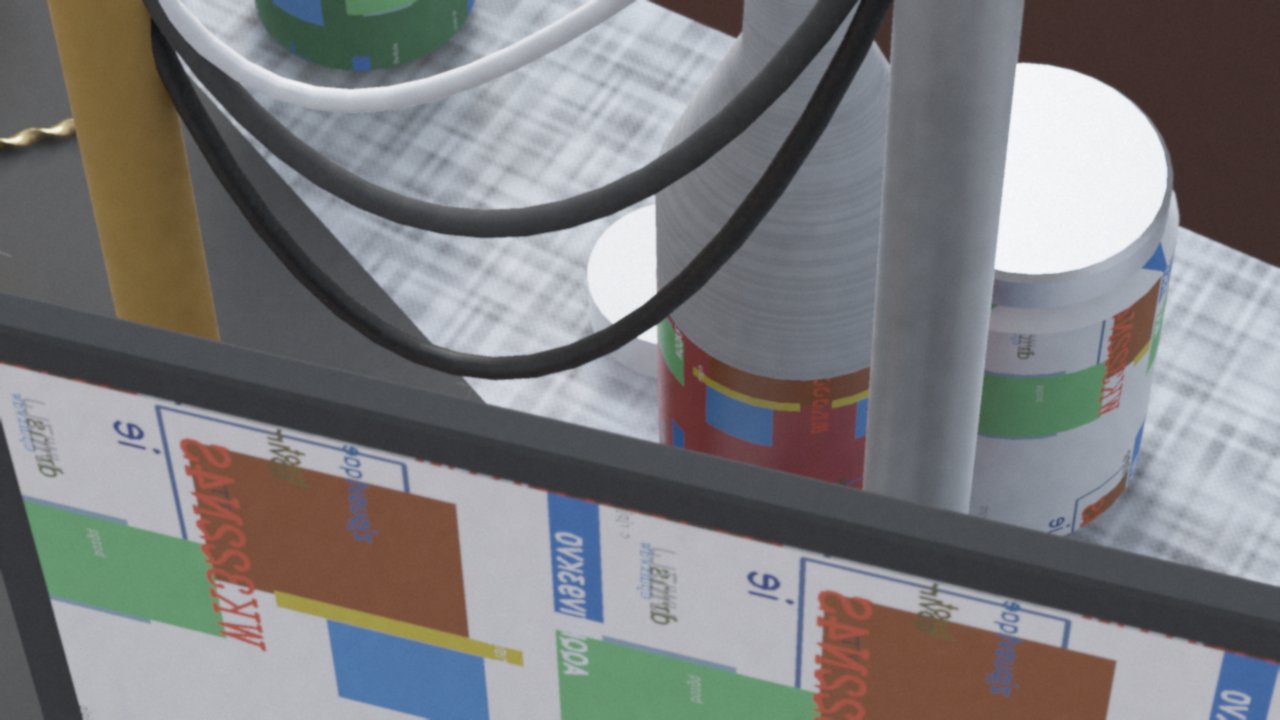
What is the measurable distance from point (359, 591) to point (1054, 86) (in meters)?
0.450

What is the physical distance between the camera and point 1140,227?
948mm

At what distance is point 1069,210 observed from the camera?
3.123 feet

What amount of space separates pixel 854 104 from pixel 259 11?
14.78 inches

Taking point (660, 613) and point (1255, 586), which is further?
point (660, 613)

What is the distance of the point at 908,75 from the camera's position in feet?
2.283

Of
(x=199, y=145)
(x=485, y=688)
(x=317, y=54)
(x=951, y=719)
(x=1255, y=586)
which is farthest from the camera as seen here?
(x=317, y=54)

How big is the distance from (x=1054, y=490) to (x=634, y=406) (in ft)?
0.462

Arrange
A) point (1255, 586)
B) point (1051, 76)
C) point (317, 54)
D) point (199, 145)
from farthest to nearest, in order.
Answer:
point (317, 54) > point (1051, 76) > point (199, 145) > point (1255, 586)

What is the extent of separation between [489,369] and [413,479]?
11.47 inches

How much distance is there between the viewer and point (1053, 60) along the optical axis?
1.499 meters

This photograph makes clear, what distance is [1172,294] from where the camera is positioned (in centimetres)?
109.9

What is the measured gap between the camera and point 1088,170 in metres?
0.961

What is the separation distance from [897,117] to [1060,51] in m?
0.798

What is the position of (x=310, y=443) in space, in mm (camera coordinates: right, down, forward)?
(-53, 13, 547)

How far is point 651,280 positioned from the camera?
3.550 ft

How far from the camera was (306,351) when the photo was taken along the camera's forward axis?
3.573ft

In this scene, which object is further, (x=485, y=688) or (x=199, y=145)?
(x=199, y=145)

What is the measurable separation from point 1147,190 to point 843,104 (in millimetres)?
149

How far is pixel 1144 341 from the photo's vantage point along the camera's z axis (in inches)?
38.66

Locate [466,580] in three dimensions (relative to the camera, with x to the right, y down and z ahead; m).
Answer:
(-0.029, 0.036, 0.566)

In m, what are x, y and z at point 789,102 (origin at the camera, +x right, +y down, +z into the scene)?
(0.037, -0.063, 0.838)

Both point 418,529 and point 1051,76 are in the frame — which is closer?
point 418,529
